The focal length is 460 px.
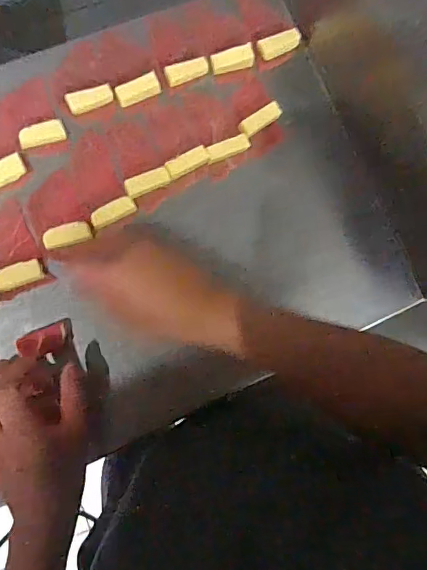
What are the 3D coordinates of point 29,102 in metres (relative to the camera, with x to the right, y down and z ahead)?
(-0.201, -0.199, 0.495)

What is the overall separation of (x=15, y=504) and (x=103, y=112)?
0.393 meters

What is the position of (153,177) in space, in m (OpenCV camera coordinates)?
(-0.065, -0.116, 0.497)

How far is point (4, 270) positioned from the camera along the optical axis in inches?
18.38

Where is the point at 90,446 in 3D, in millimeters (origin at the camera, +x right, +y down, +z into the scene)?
(-120, 157, 449)

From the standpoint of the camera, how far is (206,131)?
0.523 meters

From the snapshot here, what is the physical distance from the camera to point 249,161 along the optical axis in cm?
52.6

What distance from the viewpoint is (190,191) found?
51.2 centimetres

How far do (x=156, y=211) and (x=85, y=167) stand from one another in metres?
0.093

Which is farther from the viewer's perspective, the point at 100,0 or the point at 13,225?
the point at 100,0

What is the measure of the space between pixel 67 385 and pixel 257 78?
397mm

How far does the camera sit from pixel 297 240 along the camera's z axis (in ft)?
1.752

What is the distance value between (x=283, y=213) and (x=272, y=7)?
256 millimetres

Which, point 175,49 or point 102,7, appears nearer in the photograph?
point 175,49

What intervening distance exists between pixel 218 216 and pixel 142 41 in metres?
0.214

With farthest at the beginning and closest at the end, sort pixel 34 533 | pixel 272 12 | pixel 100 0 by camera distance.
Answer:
pixel 100 0, pixel 272 12, pixel 34 533

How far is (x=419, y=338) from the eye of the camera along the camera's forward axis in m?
0.633

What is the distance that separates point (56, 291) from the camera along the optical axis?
1.591 ft

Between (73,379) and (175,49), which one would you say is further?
(175,49)

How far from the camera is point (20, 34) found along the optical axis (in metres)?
0.810

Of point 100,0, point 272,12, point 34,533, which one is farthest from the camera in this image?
point 100,0

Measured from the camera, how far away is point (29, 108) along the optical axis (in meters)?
0.495

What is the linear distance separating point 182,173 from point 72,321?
7.80 inches
